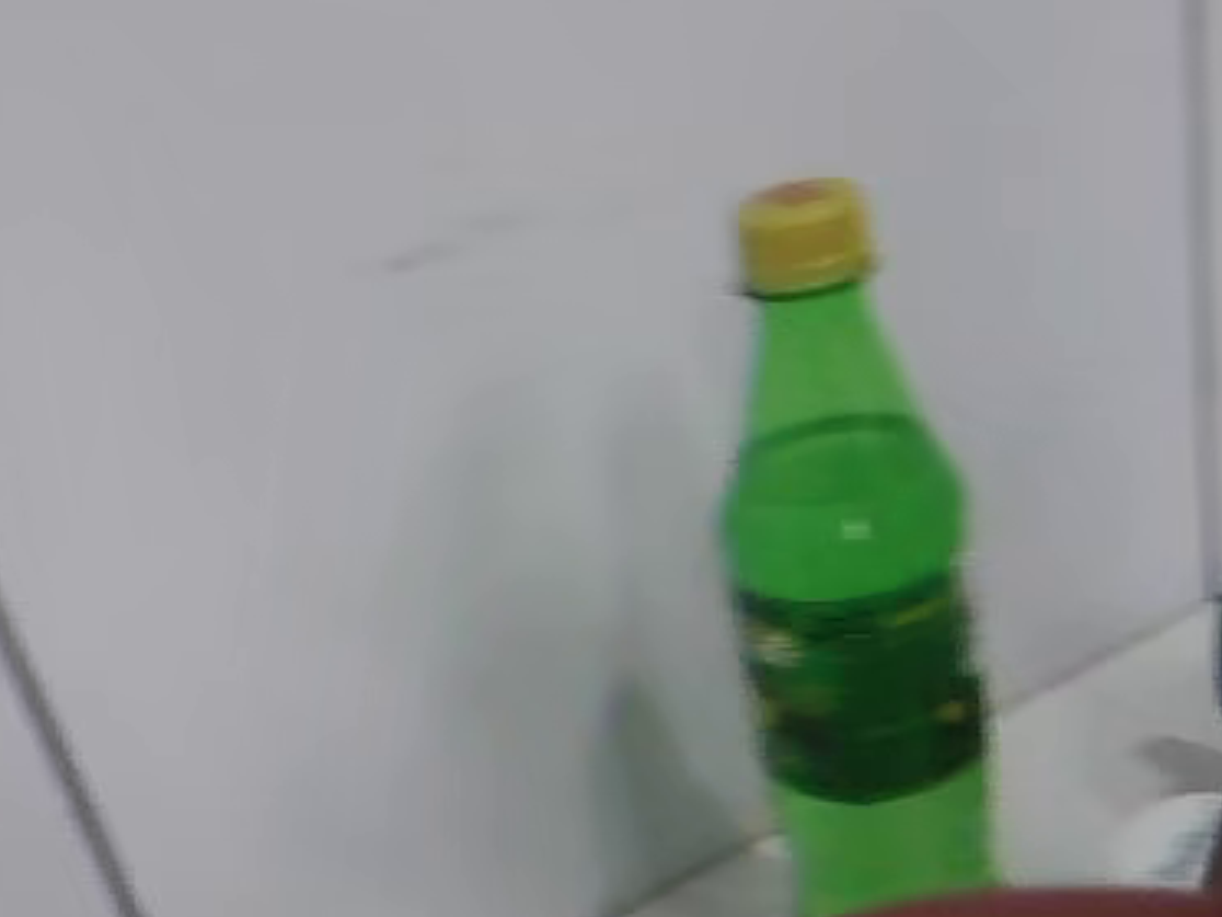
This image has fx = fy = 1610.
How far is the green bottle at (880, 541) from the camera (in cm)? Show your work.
True size ~ 5.6 cm
Endpoints: (731, 566), (965, 527)
Size in the image = sqrt((965 - 731)**2 + (566 - 527)**2) = 237 px
Distance from the camera = focal length * true size / size in the image = 1610 * 5.6 / 237 = 38.0 cm
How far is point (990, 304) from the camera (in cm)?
52.7
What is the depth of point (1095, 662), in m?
0.612
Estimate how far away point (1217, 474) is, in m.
0.611
